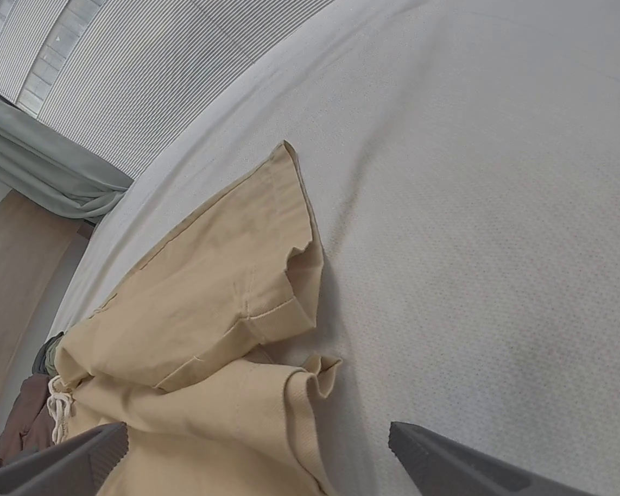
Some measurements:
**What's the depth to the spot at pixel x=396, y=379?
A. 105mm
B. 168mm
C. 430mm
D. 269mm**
A. 105mm

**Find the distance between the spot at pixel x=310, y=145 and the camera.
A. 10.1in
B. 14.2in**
A. 10.1in

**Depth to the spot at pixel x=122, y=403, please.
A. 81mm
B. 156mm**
B. 156mm

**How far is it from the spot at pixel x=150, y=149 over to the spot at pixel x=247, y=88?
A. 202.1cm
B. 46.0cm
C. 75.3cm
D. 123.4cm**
C. 75.3cm

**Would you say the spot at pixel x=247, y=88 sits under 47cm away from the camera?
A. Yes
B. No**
B. No

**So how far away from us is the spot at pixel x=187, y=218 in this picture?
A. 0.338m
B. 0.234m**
A. 0.338m

